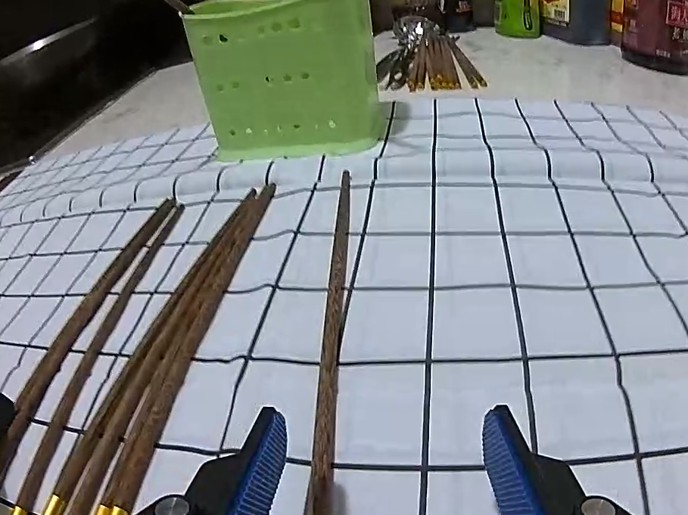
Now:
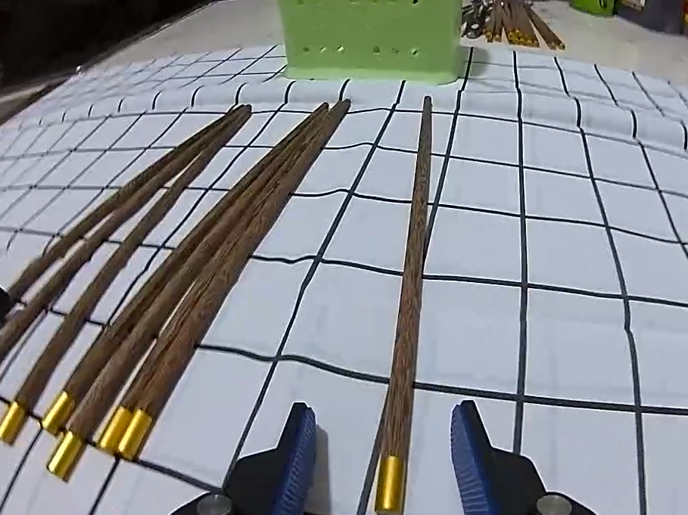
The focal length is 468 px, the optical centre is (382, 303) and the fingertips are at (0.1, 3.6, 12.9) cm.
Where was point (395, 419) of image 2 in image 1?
[316, 497]
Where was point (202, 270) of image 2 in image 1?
[154, 374]
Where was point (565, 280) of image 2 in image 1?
[471, 350]
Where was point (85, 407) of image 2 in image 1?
[74, 507]
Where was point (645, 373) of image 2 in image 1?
[542, 430]
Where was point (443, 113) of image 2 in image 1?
[360, 186]
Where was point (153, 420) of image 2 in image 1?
[128, 513]
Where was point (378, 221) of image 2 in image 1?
[299, 313]
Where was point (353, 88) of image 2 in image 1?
[277, 169]
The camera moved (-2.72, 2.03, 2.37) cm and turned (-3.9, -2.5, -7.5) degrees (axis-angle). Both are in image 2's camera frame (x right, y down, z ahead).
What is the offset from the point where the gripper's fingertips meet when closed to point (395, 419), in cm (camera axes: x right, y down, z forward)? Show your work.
Match in image 1: (316, 497)
Lens distortion: too large to triangulate
Estimated depth ≈ 13.2 cm
Right of the camera = (x - centre x) * depth / focal length = (395 - 382) * 13.2 / 468 = 0.4 cm
Down from the camera = (y - centre y) * depth / focal length = (419 - 303) * 13.2 / 468 = 3.3 cm
Offset = (right, down, depth) - fingertips = (0.4, 3.3, 13.2) - (0.1, 3.6, 12.9) = (0.3, -0.3, 0.3) cm
Is that point where the fingertips would close? yes
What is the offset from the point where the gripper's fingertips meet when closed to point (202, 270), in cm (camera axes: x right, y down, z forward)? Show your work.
Match in image 1: (154, 374)
Lens distortion: too large to triangulate
Estimated depth ≈ 18.0 cm
Right of the camera ≈ -7.3 cm
Down from the camera ≈ -1.3 cm
Offset = (right, down, depth) - fingertips = (-7.3, -1.3, 18.0) - (0.1, 3.6, 12.9) = (-7.4, -4.9, 5.1) cm
Is that point where the fingertips would close? no
